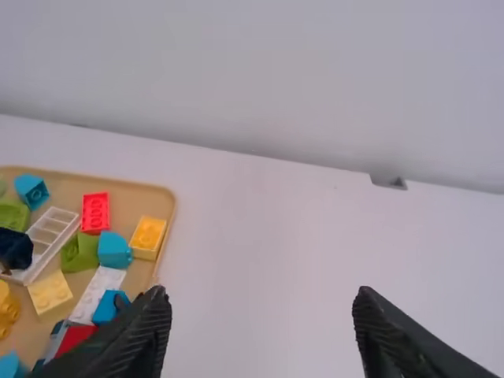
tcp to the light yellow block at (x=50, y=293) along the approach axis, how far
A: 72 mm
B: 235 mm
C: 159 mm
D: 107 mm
C
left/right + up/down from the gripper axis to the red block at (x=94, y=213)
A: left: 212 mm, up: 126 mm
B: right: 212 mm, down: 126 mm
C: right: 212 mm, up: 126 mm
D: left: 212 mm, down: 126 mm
D
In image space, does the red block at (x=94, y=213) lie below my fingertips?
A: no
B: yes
A
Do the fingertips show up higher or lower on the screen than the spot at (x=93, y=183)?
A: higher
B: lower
B
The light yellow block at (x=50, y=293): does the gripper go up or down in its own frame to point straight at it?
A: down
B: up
A
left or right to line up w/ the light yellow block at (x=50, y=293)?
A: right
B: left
B
